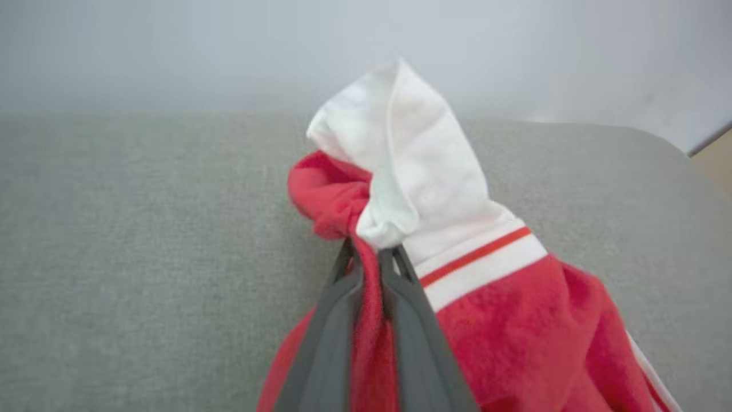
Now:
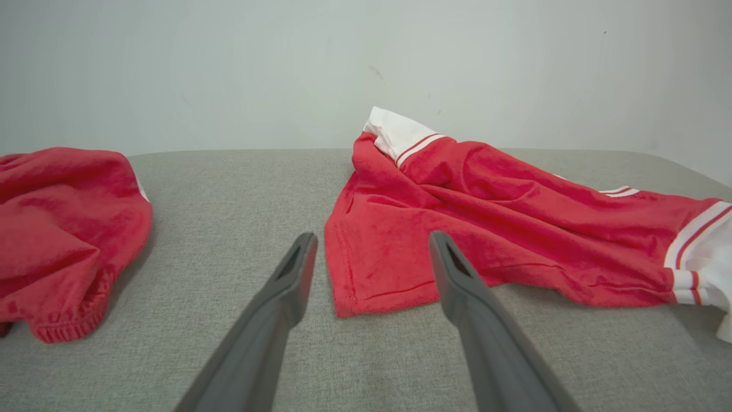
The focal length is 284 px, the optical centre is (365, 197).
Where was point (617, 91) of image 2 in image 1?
[638, 35]
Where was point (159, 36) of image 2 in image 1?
out of view
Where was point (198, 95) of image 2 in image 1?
out of view
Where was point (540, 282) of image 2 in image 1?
out of view
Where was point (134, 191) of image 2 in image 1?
out of view
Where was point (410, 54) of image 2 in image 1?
out of view
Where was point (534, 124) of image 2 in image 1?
[529, 67]
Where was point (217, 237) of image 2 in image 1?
out of view
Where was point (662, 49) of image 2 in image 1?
out of view
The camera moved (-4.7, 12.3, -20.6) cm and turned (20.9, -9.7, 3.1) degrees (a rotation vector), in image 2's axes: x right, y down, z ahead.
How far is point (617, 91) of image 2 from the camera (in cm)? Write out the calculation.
Same point in image 1: (638, 35)
Lens distortion: too large to triangulate
Depth: about 74.1 cm
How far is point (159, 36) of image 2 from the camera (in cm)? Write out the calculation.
Same point in image 1: out of view, so can't triangulate
Depth: about 54.5 cm
